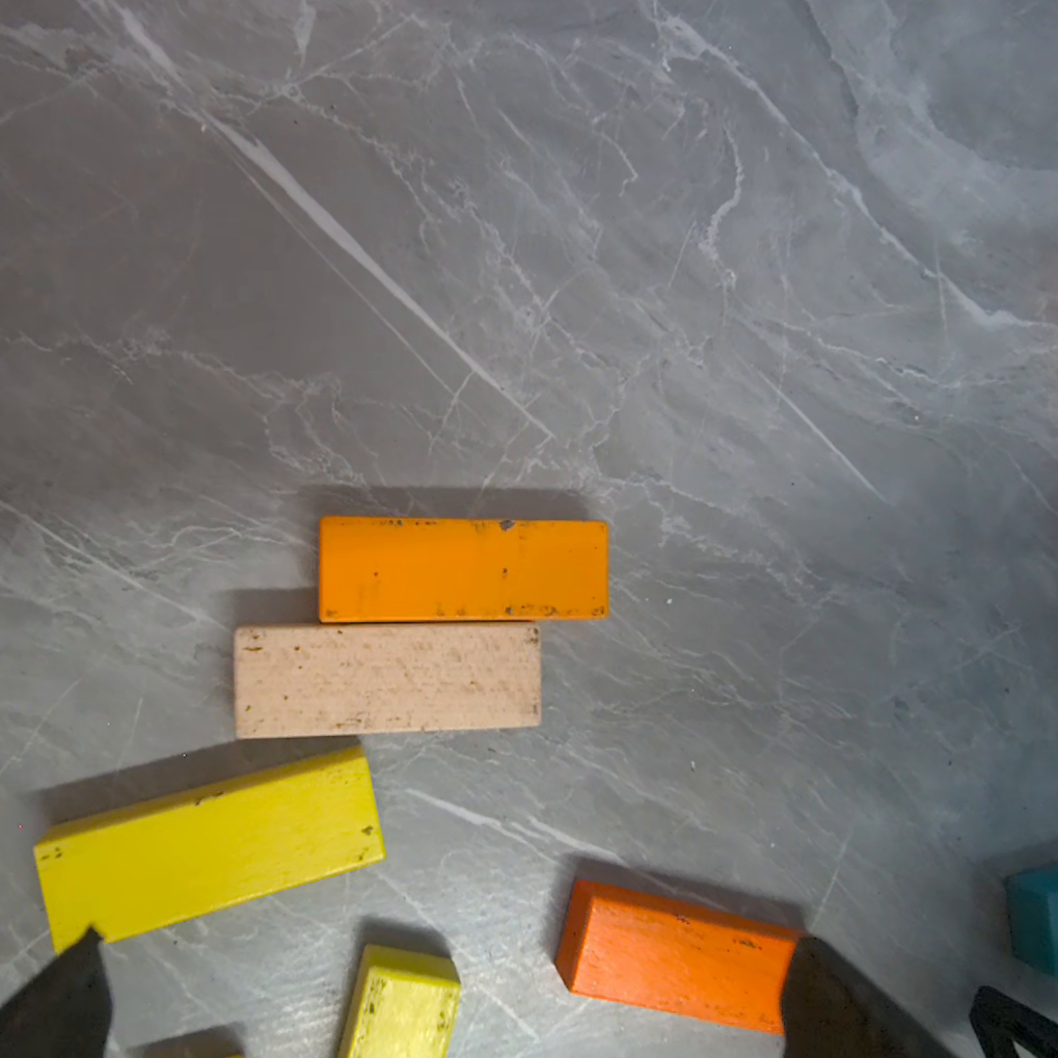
> I'm curious how wide the yellow top plank at [179, 857] is.
A) 0.7 in
B) 1.2 in
C) 0.4 in
B
> The orange plank at [401, 566]: how long?
A) 2.4 in
B) 1.7 in
C) 3.4 in
D) 4.8 in
C
> Depth to the orange plank at [401, 566], please.
A) 12.6 in
B) 7.9 in
C) 5.0 in
D) 20.0 in
B
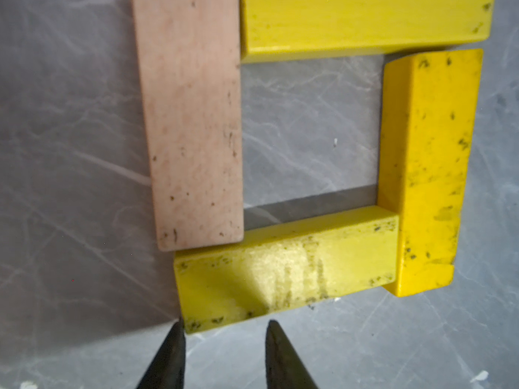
> The block at [430, 87]: how long?
A) 7.3 in
B) 30.2 in
C) 3.6 in
D) 14.9 in
C
> Depth to the block at [430, 87], please.
A) 2.4 in
B) 1.6 in
C) 5.4 in
D) 3.6 in
D
